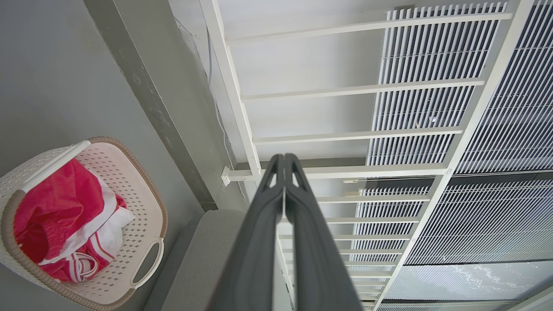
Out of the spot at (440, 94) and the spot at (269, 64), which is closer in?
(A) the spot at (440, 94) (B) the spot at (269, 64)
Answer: A
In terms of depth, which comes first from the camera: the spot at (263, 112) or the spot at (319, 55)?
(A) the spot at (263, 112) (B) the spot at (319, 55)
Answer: B
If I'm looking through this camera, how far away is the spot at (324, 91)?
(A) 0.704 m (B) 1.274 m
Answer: A
